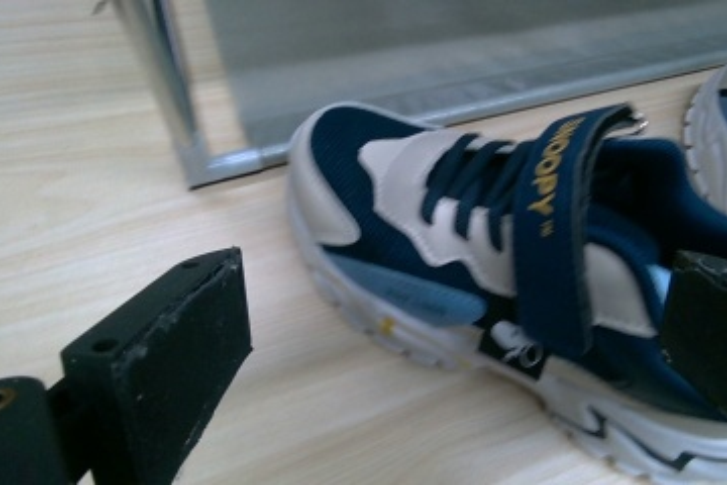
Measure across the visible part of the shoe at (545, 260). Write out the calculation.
Physical size ~ 9.6 cm
Opposite edges: (490, 366), (625, 108)
Apparent size = sqrt((625 - 490)**2 + (366 - 108)**2) = 291 px
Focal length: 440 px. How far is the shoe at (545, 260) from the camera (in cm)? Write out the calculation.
Depth = focal length * physical size / apparent size = 440 * 9.6 / 291 = 14.5 cm
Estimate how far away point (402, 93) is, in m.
0.254
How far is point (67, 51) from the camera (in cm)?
24.1
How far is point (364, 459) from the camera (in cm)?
16.8
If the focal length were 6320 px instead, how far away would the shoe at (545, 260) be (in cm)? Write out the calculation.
Depth = focal length * physical size / apparent size = 6320 * 9.6 / 291 = 208.5 cm
